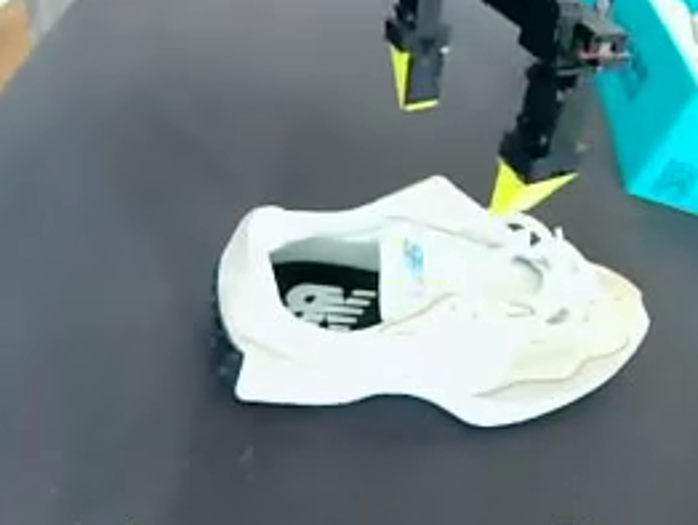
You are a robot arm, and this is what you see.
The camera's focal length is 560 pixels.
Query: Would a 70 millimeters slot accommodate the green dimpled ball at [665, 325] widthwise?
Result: Can't see any green dimpled ball
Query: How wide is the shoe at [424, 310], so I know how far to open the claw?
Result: ~132 millimeters
